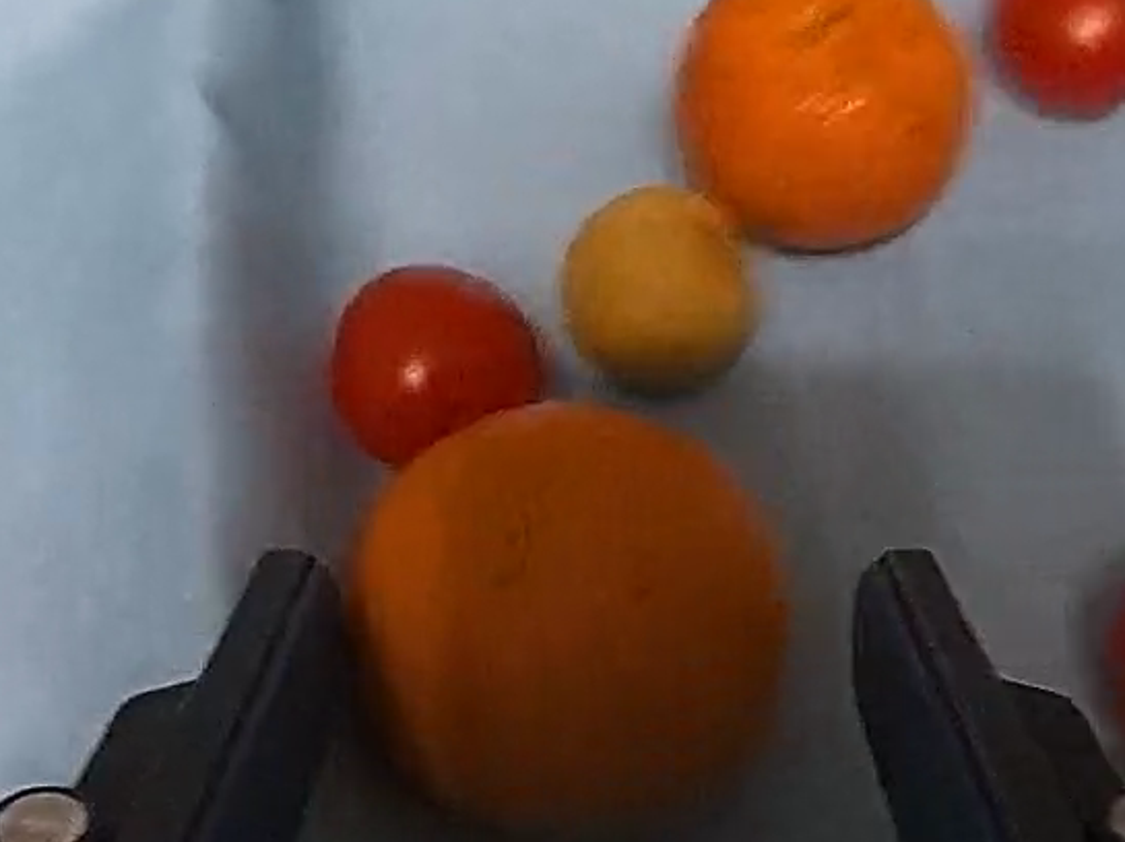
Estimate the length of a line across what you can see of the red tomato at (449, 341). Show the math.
True size ≈ 2.5 cm
Edge pixels: (331, 397), (516, 310)
Size in pixels = √((516 - 331)² + (397 - 310)²) = 204 px
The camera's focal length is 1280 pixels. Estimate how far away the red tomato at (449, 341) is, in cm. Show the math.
Distance = focal length × true size / size in pixels = 1280 × 2.5 / 204 = 15.7 cm
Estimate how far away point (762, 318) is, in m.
0.176
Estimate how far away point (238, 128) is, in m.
0.165
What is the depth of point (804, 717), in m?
0.139
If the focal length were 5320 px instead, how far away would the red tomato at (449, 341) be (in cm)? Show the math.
Distance = focal length × true size / size in pixels = 5320 × 2.5 / 204 = 65.2 cm
